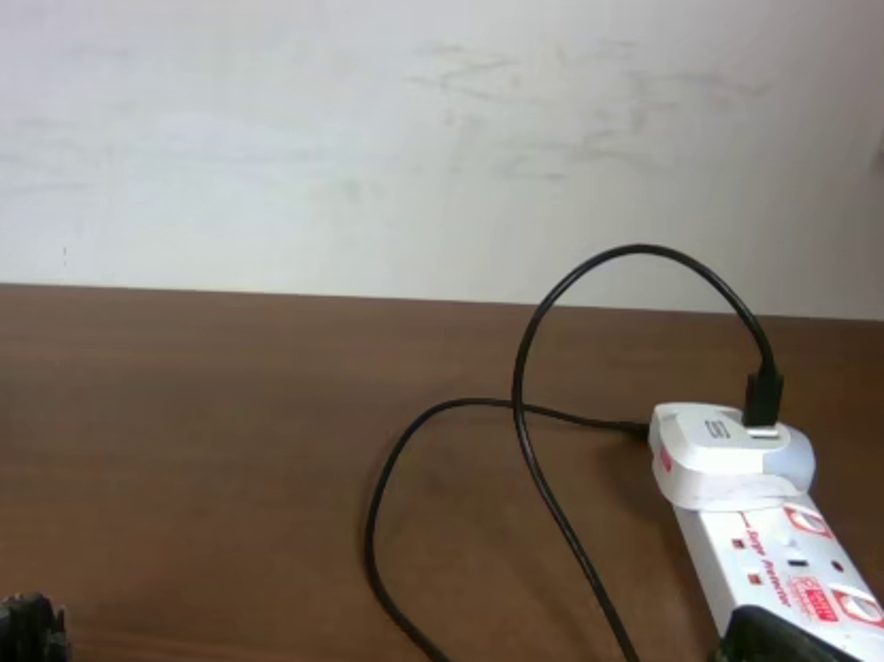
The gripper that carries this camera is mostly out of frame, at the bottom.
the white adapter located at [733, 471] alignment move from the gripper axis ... 6.3 inches right / 4.1 inches down.
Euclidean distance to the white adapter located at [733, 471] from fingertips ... 11.2 inches.
